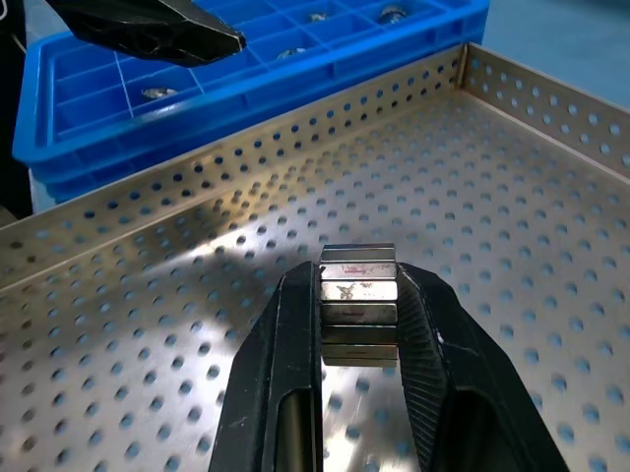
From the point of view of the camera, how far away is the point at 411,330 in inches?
3.18

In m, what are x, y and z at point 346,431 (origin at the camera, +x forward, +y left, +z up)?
(0.164, -0.014, -0.083)

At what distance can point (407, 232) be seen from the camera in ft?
0.754

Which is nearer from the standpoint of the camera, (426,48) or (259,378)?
(259,378)

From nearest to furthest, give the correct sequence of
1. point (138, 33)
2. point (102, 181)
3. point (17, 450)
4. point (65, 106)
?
1. point (138, 33)
2. point (17, 450)
3. point (102, 181)
4. point (65, 106)

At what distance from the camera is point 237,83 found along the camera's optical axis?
0.263m

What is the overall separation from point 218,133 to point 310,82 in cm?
7.5

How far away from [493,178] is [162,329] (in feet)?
0.719

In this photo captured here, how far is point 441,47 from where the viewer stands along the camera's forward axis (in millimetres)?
306

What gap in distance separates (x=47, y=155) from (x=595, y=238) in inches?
12.57

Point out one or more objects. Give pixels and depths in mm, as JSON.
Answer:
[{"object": "metal roller", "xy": [358, 295], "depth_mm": 91}]

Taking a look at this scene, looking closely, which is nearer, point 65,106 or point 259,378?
point 259,378

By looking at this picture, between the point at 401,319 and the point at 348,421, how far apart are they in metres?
0.098

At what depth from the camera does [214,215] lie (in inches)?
10.15

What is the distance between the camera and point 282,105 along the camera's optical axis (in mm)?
277

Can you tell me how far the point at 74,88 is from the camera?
34.8 centimetres

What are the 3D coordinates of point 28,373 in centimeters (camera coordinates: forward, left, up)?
(20.0, 14.8, -7.1)

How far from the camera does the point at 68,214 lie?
23.2 centimetres
